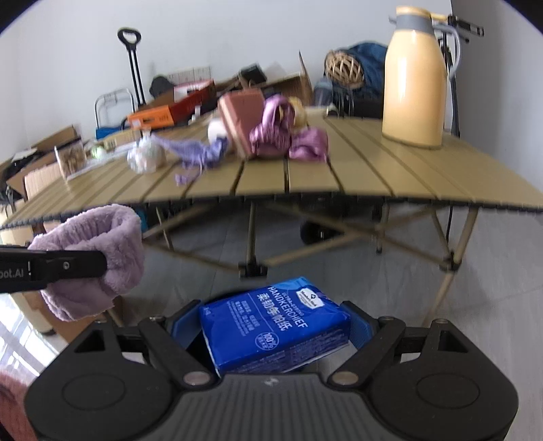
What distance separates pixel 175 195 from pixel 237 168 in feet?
0.32

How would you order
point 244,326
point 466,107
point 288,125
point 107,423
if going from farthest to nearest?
1. point 466,107
2. point 288,125
3. point 244,326
4. point 107,423

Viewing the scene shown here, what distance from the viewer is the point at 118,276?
15.9cm

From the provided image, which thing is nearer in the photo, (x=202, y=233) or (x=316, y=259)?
(x=316, y=259)

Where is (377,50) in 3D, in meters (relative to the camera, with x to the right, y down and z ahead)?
(0.482, -0.895, 0.826)

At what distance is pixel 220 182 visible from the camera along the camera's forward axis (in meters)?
0.30

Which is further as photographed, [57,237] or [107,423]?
[57,237]

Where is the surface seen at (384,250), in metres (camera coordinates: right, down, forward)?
(0.447, 0.023, 0.947)

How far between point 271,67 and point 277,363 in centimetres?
121.0

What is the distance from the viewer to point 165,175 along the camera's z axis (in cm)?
34.9

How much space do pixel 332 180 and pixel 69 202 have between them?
426 millimetres

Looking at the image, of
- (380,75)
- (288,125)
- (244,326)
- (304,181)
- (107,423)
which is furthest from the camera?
(380,75)

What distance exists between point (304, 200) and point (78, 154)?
2.037 ft

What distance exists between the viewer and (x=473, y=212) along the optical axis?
34.2cm

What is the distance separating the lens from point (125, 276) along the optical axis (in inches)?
6.40

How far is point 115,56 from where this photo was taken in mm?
931

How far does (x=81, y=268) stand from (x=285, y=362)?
140mm

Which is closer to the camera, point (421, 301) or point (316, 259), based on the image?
point (421, 301)

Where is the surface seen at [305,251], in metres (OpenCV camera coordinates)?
(0.055, 0.012, 0.424)

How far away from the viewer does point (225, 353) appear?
0.10 meters

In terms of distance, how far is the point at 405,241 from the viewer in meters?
0.98

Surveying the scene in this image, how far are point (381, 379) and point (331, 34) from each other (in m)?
1.41

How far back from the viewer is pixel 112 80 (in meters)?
1.02
